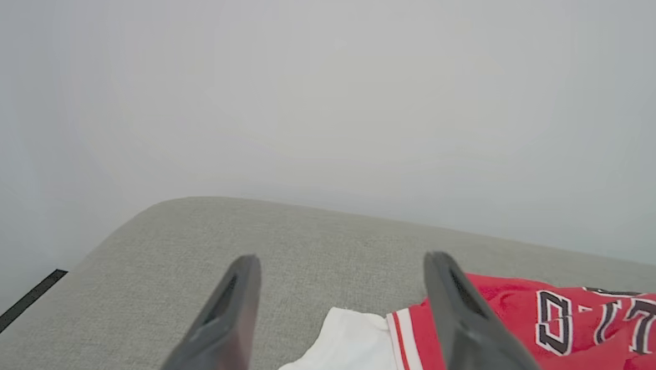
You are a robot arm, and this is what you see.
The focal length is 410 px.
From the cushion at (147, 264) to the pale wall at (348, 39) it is 352 mm.
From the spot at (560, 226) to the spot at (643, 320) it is 374 mm.
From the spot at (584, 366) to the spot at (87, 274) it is 391 mm.
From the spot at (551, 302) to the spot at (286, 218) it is 277 mm.
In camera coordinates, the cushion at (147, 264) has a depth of 376 mm.
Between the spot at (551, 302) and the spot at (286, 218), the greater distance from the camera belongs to the spot at (286, 218).
